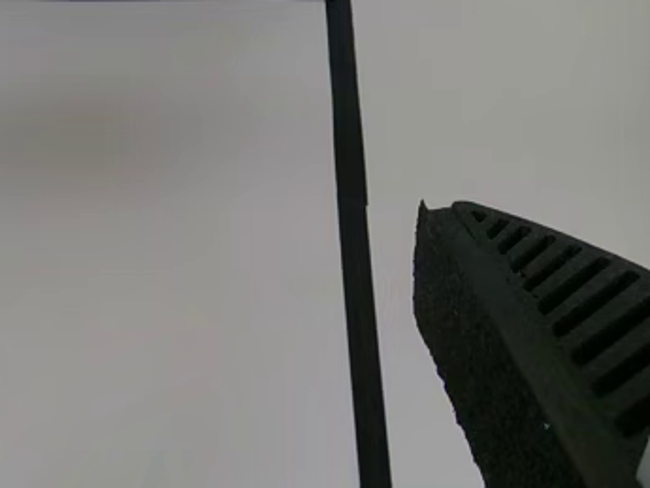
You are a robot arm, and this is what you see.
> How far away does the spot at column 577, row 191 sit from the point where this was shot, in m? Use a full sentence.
In this image, the depth of the spot at column 577, row 191 is roughly 0.510 metres.
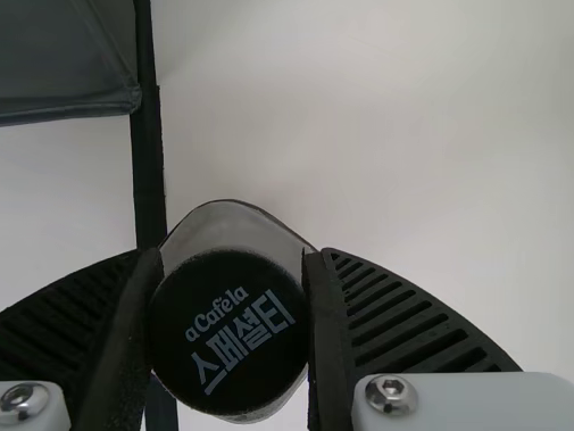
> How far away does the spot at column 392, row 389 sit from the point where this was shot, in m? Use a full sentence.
In this image, the depth of the spot at column 392, row 389 is roughly 0.064 metres.
